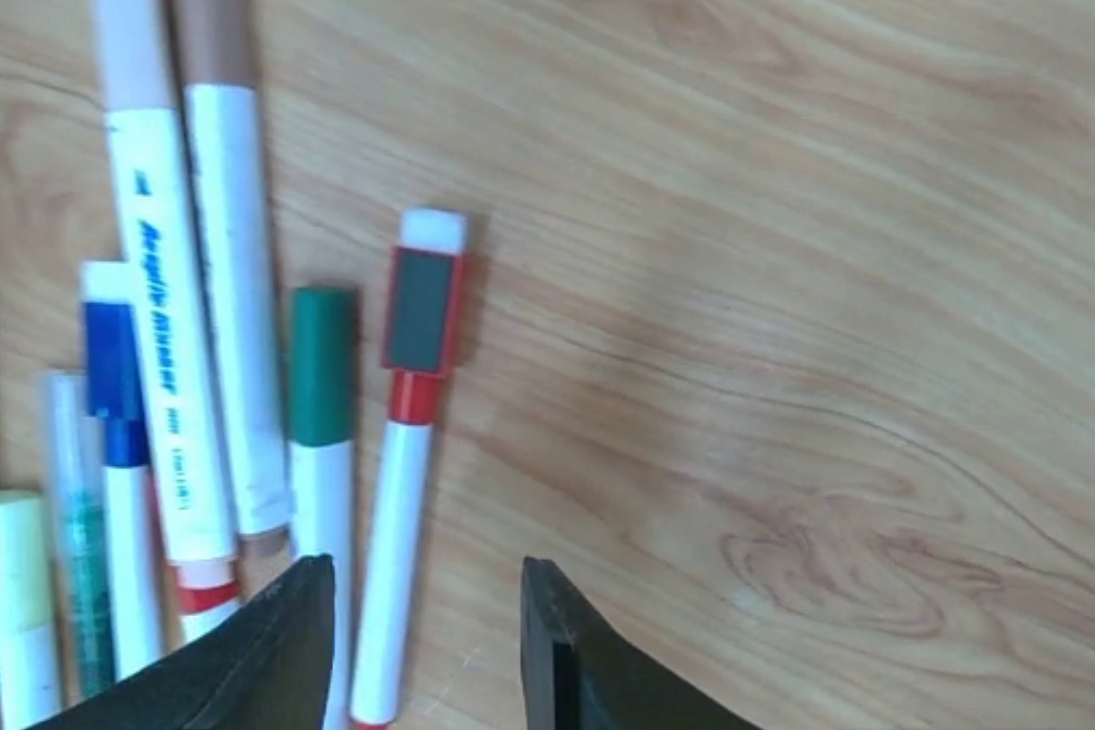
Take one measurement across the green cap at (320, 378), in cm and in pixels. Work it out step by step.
Physical size ≈ 3.1 cm
Endpoints: (318, 446), (325, 286)
Size in pixels = sqrt((325 - 318)^2 + (446 - 286)^2) = 160 px
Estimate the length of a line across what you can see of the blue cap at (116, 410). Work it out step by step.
Physical size ≈ 3.4 cm
Endpoints: (104, 303), (123, 468)
Size in pixels = sqrt((123 - 104)^2 + (468 - 303)^2) = 166 px
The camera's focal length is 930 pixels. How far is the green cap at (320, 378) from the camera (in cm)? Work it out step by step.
Distance from the camera = focal length * physical size / size in pixels = 930 * 3.1 / 160 = 18.0 cm
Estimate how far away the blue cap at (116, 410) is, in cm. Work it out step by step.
Distance from the camera = focal length * physical size / size in pixels = 930 * 3.4 / 166 = 19.0 cm
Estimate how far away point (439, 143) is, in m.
0.18
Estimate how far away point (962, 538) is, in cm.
17.9
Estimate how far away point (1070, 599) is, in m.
0.18
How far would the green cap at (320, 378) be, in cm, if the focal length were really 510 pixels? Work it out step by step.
Distance from the camera = focal length * physical size / size in pixels = 510 * 3.1 / 160 = 9.9 cm
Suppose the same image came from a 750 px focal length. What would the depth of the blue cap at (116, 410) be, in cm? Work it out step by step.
Distance from the camera = focal length * physical size / size in pixels = 750 * 3.4 / 166 = 15.4 cm
